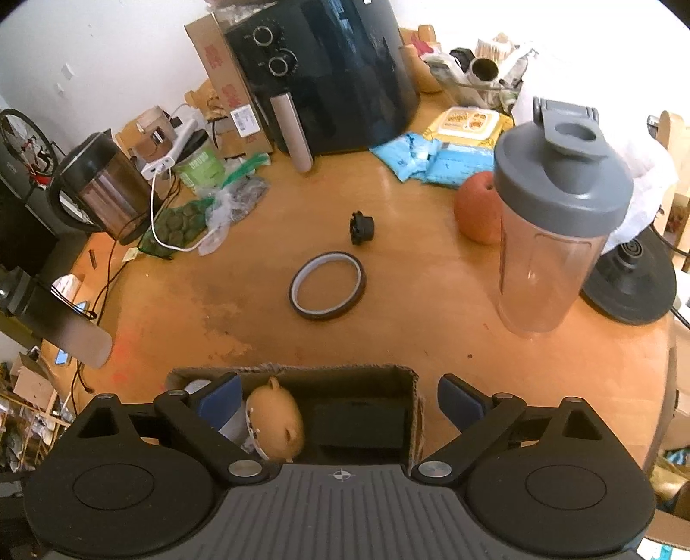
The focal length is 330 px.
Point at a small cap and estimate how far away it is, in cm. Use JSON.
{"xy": [362, 227], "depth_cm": 35.9}
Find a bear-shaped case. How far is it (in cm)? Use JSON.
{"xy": [276, 420], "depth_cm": 23.4}
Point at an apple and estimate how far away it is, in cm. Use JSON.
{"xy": [476, 207], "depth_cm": 29.4}
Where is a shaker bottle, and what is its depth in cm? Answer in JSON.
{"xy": [556, 216], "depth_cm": 13.3}
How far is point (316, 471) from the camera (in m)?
0.057
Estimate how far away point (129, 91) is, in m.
0.915
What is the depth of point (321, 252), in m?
0.401
